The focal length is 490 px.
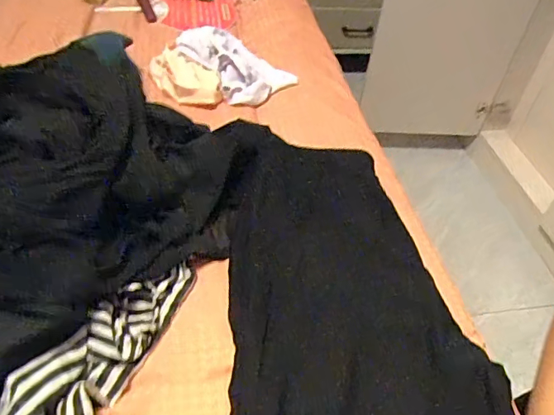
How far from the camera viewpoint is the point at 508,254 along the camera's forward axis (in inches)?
52.29

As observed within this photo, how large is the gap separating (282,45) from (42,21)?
2.214ft

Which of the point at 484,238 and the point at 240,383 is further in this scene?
the point at 484,238

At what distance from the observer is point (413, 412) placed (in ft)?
1.607

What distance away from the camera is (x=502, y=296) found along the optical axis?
1319mm

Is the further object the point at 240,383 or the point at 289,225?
the point at 289,225

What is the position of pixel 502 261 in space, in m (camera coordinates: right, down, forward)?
(0.617, 0.148, 1.329)

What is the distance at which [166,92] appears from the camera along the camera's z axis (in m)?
0.890

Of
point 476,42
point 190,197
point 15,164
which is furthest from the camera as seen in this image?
point 476,42

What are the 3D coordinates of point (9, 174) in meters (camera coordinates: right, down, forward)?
(-0.307, -0.038, 0.557)

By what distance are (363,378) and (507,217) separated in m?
1.028

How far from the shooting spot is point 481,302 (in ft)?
4.319

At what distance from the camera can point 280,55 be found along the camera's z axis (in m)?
1.059

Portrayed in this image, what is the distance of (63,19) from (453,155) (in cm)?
124.0

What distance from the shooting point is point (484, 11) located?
1255 mm

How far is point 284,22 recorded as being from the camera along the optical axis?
3.714 feet

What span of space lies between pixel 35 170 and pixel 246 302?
0.291 meters

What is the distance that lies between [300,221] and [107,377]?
0.312 metres

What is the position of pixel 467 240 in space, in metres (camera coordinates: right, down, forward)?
(0.533, 0.091, 1.358)

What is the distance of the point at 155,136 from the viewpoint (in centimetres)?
66.3

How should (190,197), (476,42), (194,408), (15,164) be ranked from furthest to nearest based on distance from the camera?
(476,42), (190,197), (15,164), (194,408)

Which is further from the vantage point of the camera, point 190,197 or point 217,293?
point 190,197

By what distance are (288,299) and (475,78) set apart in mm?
1132
